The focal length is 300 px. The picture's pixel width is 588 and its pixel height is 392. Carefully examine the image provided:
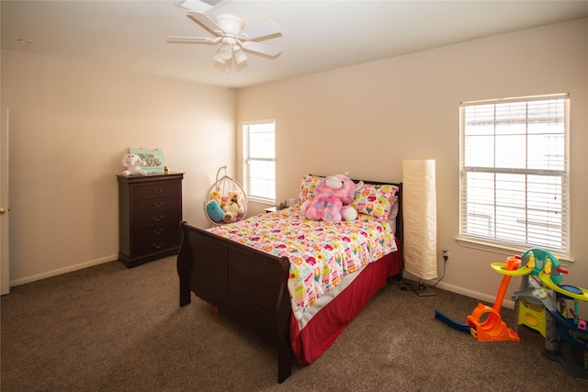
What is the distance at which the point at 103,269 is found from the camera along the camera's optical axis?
377 centimetres

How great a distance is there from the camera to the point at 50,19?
247 cm

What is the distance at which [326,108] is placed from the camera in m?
4.06

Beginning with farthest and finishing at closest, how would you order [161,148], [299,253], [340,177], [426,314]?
[161,148]
[340,177]
[426,314]
[299,253]

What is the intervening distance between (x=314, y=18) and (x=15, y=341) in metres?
3.48

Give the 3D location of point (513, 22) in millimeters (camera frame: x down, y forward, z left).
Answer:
(-1444, 2500, -1823)

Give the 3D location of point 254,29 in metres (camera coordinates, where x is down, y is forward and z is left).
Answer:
(-1.12, 2.03, 0.27)

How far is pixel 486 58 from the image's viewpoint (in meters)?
2.83

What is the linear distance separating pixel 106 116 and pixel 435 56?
3.98 m

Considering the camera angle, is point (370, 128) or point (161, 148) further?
point (161, 148)

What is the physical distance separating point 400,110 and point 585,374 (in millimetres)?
2671

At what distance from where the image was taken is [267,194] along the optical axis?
5125 mm

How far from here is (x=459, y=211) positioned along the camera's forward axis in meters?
3.09

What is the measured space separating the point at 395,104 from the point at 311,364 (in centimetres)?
280

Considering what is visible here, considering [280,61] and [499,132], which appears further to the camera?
[280,61]

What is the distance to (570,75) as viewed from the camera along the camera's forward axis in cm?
247

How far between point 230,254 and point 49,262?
8.78 ft

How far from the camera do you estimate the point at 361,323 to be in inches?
102

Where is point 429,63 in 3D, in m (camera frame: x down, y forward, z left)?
(-1.40, 3.17, -1.43)

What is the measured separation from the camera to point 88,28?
8.70 feet

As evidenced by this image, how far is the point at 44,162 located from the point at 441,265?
15.1 feet

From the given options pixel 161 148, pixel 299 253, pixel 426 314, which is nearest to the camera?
pixel 299 253

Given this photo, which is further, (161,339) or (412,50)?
(412,50)
